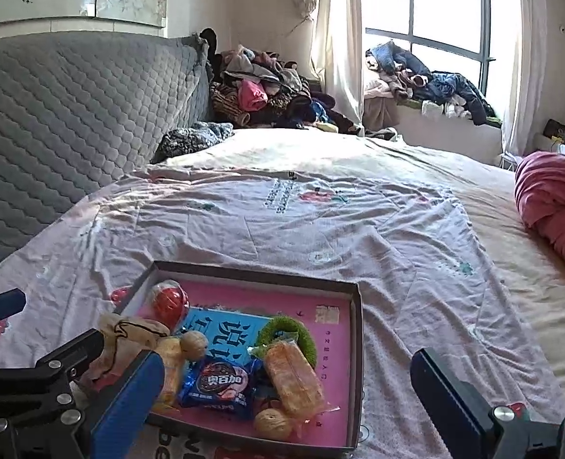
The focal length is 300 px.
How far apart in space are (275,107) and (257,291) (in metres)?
1.516

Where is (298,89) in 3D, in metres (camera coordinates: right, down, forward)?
(0.099, -0.926, 1.812)

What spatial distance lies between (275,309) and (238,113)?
146.3 cm

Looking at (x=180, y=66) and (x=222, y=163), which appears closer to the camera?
(x=222, y=163)

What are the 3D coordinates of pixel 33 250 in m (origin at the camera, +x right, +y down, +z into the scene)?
(-0.530, 0.024, 0.469)

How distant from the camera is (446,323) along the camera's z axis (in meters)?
0.347

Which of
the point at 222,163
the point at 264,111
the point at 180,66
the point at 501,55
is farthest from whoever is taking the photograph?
the point at 501,55

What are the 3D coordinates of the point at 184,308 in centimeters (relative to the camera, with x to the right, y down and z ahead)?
(-12.0, 9.3, 33.9)

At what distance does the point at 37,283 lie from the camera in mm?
400

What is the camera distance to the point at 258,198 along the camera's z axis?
0.679m

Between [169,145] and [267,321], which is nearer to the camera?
[267,321]

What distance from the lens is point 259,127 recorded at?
166.9 cm

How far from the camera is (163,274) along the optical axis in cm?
43.0

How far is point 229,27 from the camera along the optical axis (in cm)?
217.8

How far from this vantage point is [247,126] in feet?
5.539

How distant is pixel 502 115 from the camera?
212.2 centimetres

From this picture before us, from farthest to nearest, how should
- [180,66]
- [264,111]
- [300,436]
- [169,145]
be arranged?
[264,111] > [180,66] > [169,145] > [300,436]

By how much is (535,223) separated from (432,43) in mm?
2934

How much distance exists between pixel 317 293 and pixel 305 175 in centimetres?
47.2

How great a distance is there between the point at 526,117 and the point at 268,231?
9.320 ft

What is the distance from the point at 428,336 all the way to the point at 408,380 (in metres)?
0.078

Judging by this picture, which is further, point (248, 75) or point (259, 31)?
point (259, 31)

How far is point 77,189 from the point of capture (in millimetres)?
752
